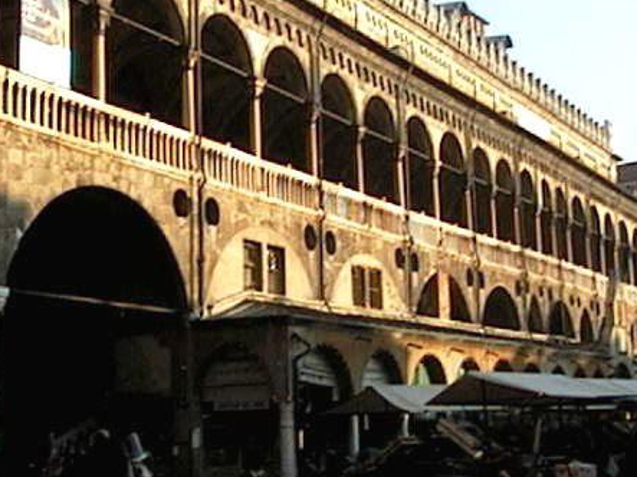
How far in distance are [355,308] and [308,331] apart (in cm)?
580

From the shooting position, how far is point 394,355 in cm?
3000

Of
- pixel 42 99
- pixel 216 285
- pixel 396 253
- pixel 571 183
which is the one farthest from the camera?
pixel 571 183

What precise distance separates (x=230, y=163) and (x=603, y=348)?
22.4m

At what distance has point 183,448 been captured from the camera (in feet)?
84.9

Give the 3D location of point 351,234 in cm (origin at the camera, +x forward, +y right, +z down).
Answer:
(3204, 82, -9)

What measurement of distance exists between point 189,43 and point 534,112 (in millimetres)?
33189

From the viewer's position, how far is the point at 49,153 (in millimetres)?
22074

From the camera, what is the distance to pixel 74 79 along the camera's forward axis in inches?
1047

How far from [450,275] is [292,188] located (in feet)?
30.2

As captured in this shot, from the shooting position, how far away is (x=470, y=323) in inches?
1490

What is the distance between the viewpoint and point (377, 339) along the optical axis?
2905 centimetres

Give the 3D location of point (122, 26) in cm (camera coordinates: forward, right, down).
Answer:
(2774, -420, -455)

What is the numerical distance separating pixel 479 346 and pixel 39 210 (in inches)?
632

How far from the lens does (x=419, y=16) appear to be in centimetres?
4753

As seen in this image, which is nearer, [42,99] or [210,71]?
[42,99]

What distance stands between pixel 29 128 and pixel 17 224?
169 cm

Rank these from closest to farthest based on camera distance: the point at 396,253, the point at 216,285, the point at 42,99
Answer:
1. the point at 42,99
2. the point at 216,285
3. the point at 396,253

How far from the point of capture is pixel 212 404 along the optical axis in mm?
26277

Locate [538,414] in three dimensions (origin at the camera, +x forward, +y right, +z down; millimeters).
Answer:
(24105, 4077, 3262)

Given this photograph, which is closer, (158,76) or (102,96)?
(102,96)

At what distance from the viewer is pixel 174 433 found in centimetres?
2599

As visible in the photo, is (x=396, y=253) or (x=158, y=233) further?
(x=396, y=253)
